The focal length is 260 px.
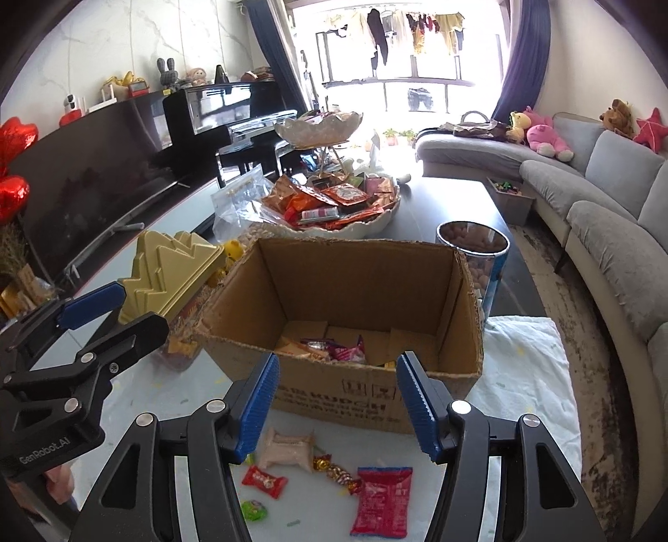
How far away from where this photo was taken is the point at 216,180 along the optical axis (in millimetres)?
1451

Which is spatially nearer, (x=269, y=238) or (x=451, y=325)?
(x=451, y=325)

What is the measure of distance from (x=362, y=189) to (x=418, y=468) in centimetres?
50.0

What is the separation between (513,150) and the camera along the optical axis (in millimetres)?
1256

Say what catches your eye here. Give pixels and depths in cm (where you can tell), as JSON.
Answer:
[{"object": "red packet", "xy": [381, 500], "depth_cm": 17.8}, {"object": "open cardboard box", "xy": [347, 392], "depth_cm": 18.5}, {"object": "red candy", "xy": [264, 480], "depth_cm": 20.4}, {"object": "green round sweet", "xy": [253, 510]}, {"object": "pale wrapped cake", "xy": [288, 450], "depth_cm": 22.0}]

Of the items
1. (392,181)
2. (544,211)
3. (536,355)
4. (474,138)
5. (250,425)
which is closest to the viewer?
(250,425)

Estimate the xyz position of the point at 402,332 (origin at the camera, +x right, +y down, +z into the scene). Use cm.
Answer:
(8.7, 6.1, 33.4)

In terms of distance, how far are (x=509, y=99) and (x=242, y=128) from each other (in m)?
2.309

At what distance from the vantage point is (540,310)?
0.342 meters

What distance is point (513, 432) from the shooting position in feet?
0.186

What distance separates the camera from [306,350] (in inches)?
11.94

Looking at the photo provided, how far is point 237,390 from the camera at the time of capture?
0.276 ft

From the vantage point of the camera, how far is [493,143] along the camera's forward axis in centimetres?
134.9

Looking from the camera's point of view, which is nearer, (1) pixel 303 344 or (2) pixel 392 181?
(1) pixel 303 344

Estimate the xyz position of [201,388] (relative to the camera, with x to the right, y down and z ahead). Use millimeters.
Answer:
(-195, 145, 311)

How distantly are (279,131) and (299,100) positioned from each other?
2.186 m

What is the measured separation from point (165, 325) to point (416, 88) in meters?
4.309

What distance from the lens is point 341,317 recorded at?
0.350m
